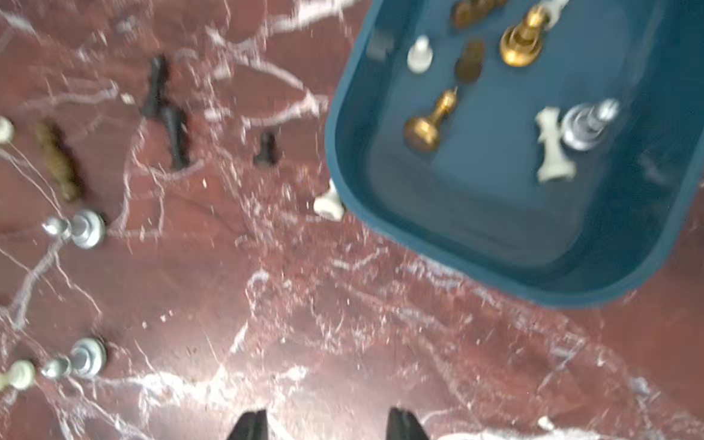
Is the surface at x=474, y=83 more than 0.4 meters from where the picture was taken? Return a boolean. false
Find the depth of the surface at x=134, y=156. approximately 29.5 centimeters
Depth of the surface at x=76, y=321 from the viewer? approximately 29.1 centimeters
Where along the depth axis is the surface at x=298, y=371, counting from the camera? approximately 26.9 centimeters
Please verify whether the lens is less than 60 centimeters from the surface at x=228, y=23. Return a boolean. true
